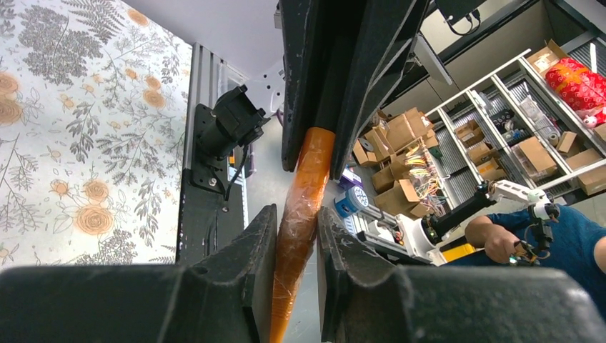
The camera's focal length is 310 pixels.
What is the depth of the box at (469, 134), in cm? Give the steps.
Real span ≈ 28.9 cm
Edge pixels: (464, 124), (475, 144)
Apparent span = sqrt((475 - 464)^2 + (144 - 124)^2) = 23 px
Distance = focal length * real span / apparent span = 310 * 28.9 / 23 = 389.5 cm
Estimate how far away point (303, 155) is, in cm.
13.3
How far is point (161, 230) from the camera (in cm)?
44.0
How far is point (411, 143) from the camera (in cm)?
364.7
